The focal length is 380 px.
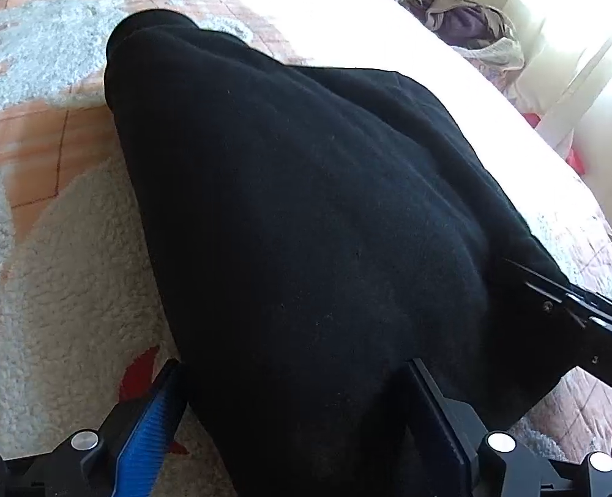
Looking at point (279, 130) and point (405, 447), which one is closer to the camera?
point (405, 447)

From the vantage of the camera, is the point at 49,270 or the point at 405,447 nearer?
the point at 405,447

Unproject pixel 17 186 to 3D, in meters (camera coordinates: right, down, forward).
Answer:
(-0.144, -0.034, 0.147)

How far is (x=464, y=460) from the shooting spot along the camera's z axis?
6.5 centimetres

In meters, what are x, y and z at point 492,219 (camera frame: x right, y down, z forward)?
(0.093, -0.016, 0.172)

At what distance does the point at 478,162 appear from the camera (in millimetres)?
193

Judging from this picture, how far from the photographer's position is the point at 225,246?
10.3 cm

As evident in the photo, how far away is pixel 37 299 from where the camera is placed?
0.407 feet

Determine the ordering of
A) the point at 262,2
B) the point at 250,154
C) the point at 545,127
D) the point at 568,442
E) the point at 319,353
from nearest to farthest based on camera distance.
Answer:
the point at 319,353
the point at 250,154
the point at 568,442
the point at 262,2
the point at 545,127

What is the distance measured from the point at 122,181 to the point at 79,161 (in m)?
0.03

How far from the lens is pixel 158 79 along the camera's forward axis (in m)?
0.13

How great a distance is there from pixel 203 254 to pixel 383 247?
0.186ft

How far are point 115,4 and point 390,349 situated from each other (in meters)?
0.39

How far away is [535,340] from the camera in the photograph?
0.489ft

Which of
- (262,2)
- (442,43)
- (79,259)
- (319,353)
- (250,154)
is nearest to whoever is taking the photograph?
(319,353)

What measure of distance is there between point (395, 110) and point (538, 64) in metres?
1.52

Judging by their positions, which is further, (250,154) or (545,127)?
(545,127)

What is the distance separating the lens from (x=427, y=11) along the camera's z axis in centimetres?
118.1

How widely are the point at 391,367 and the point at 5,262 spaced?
0.16 m

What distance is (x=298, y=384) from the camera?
9.0 centimetres

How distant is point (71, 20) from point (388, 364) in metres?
0.36

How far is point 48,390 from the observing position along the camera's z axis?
0.11 metres

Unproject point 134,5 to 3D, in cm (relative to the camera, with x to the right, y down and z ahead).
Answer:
(-16.5, -24.6, 28.9)
